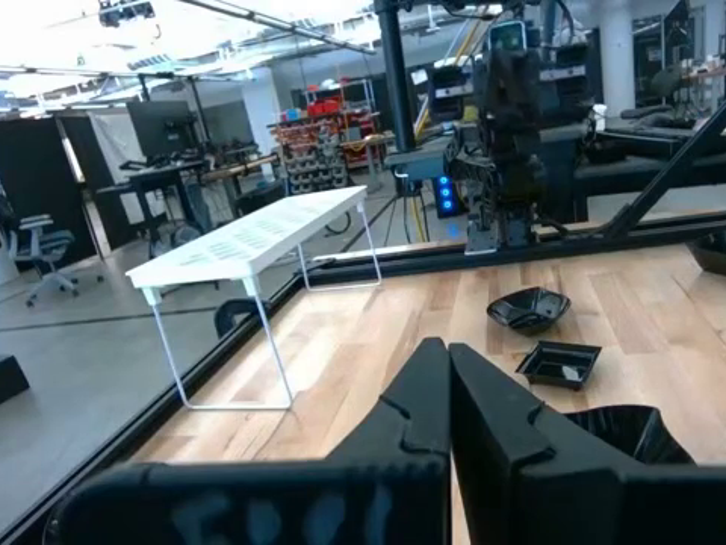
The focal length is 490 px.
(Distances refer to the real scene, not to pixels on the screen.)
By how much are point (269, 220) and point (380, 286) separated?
193 mm

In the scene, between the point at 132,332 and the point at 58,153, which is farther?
the point at 58,153

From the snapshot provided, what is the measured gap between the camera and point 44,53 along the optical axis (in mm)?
4463

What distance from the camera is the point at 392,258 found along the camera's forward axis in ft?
2.590

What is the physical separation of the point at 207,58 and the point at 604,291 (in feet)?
15.548

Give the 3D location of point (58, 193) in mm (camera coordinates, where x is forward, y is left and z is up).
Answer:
(4633, 2714, 711)

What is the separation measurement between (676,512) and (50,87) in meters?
5.616

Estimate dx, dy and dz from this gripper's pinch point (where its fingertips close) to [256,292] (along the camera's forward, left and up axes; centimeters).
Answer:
(34.2, 11.5, 0.2)

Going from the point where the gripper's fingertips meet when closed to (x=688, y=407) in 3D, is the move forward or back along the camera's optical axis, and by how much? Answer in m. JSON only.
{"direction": "forward", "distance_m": 0.218}

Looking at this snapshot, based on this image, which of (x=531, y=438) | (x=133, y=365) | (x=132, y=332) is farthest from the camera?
(x=132, y=332)

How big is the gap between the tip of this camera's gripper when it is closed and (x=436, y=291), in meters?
0.523

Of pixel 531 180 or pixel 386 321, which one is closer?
pixel 386 321

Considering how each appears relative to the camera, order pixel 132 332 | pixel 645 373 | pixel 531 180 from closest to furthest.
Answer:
pixel 645 373, pixel 531 180, pixel 132 332

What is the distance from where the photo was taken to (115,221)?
4791mm

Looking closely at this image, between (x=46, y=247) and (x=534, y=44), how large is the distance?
515.4cm

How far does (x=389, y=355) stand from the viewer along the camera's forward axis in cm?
51.1

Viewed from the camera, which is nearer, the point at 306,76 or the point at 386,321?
the point at 386,321

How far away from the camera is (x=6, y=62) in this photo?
4.446m

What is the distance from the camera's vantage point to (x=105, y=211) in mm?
4747

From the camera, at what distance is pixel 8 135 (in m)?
4.430

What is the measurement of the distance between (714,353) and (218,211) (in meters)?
4.029

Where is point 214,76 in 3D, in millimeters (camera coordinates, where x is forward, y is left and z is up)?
(4547, 1328, 1763)

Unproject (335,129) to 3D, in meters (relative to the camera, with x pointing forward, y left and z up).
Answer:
(4.119, 0.223, 1.187)

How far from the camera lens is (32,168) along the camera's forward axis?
4538mm

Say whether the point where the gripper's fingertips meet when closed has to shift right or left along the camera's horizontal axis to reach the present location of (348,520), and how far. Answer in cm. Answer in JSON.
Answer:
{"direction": "left", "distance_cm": 2.1}

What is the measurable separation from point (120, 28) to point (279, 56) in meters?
1.405

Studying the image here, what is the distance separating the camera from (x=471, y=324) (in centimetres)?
52.4
